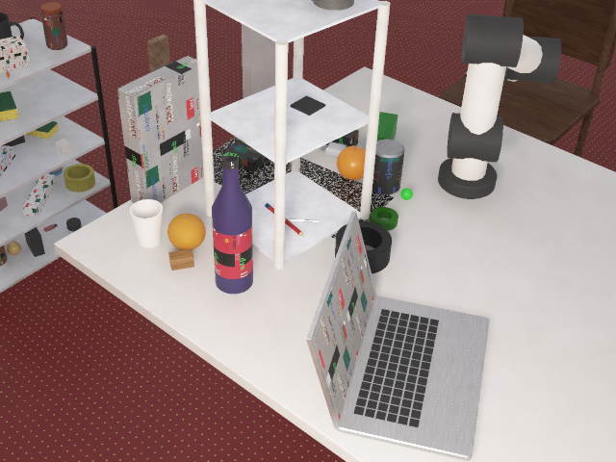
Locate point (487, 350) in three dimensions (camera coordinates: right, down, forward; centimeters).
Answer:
(33.5, 22.4, 158.1)

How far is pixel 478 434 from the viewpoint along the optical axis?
143.0 cm

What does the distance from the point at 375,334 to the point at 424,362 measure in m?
0.108

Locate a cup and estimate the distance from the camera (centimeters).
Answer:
[147, 221], 172.5 centimeters

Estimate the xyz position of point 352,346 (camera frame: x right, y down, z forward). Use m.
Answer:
(0.080, 0.206, 1.507)

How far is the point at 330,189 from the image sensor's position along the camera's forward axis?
6.434 feet

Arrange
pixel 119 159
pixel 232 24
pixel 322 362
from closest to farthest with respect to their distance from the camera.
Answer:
pixel 322 362 → pixel 119 159 → pixel 232 24

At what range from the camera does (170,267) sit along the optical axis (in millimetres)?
1733

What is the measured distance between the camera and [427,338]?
1.583 metres

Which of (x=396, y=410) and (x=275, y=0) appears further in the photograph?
(x=275, y=0)

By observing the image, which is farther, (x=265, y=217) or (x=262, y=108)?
(x=265, y=217)

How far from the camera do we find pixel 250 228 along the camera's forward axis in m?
1.606

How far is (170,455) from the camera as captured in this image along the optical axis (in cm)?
229.9

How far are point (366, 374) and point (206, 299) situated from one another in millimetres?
361

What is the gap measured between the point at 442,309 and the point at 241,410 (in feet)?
3.188

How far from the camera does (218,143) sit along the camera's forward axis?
137.49 inches

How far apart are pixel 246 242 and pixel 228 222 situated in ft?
0.217

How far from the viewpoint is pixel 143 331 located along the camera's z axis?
265.5 cm
